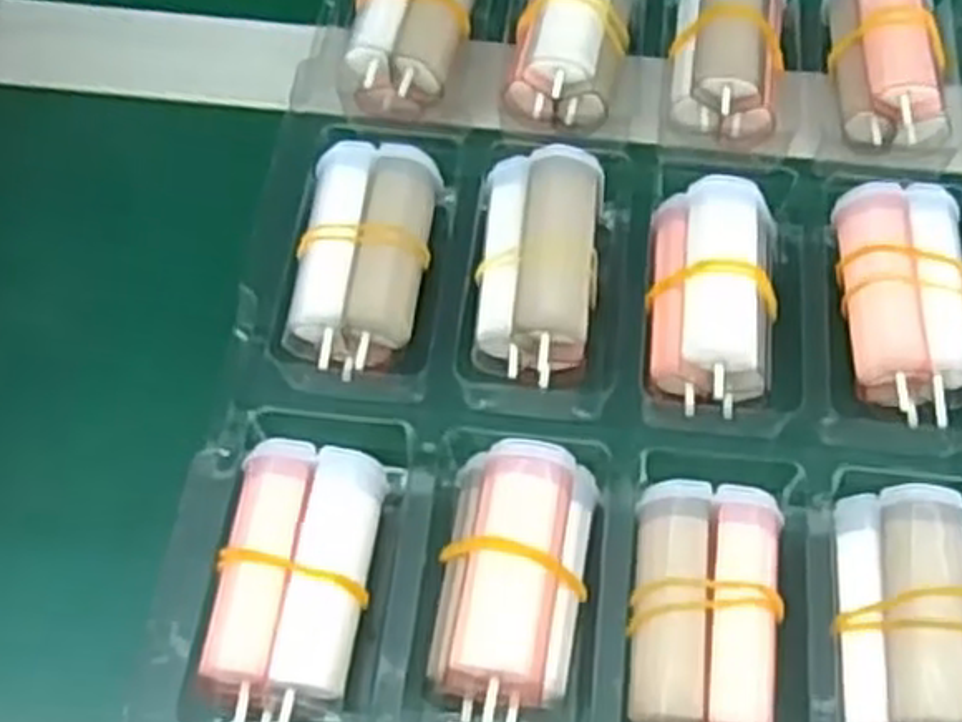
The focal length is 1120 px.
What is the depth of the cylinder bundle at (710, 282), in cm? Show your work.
Endpoints: (726, 174), (726, 418)
Real size: about 7.1 cm
Apparent size = 418 - 174 = 244 px
Distance = focal length * real size / apparent size = 1120 * 7.1 / 244 = 32.6 cm
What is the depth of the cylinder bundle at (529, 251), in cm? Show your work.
Endpoints: (556, 143), (540, 388)
Real size: about 7.2 cm
Apparent size = sqrt((556 - 540)^2 + (388 - 143)^2) = 246 px
Distance = focal length * real size / apparent size = 1120 * 7.2 / 246 = 32.8 cm
